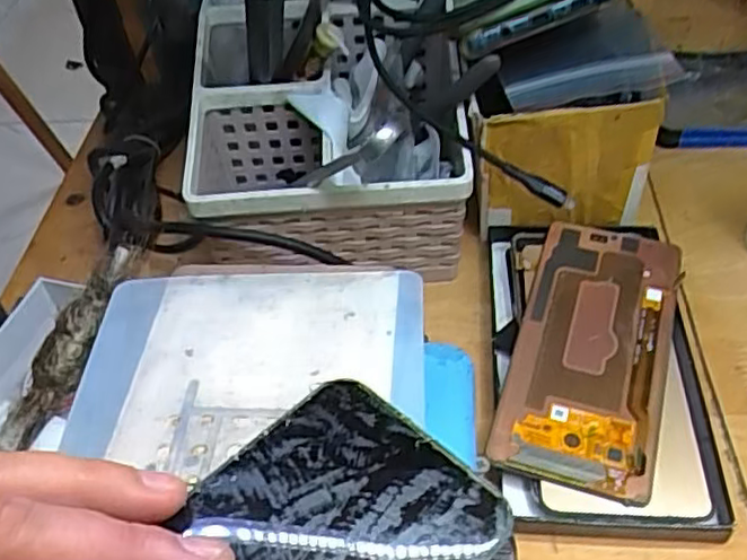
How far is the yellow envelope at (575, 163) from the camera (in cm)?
40.5
